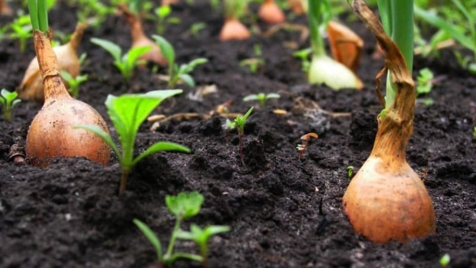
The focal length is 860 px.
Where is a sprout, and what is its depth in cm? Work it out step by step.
Location: (261, 97)
Opposite edges: (243, 99), (280, 96)
Size in the image = √((280 - 243)² + (99 - 96)²) = 37 px
Real size ≈ 2.8 cm
Depth = focal length × real size / size in the image = 860 × 2.8 / 37 = 65.1 cm
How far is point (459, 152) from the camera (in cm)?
62.1
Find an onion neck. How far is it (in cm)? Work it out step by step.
Location: (49, 68)
Opposite edges: (37, 30), (57, 99)
Size in the image = √((57 - 37)² + (99 - 30)²) = 72 px
Real size ≈ 4.4 cm
Depth = focal length × real size / size in the image = 860 × 4.4 / 72 = 52.6 cm
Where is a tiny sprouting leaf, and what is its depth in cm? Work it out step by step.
Location: (161, 149)
Opposite edges: (132, 162), (187, 147)
Size in the image = √((187 - 132)² + (162 - 147)²) = 57 px
Real size ≈ 3.0 cm
Depth = focal length × real size / size in the image = 860 × 3.0 / 57 = 45.3 cm
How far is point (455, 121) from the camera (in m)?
0.681
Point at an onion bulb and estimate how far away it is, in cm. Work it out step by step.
Location: (60, 118)
Opposite edges: (35, 30), (72, 156)
Size in the image = √((72 - 35)² + (156 - 30)²) = 131 px
Real size ≈ 7.8 cm
Depth = focal length × real size / size in the image = 860 × 7.8 / 131 = 51.2 cm
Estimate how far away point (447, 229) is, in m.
0.499
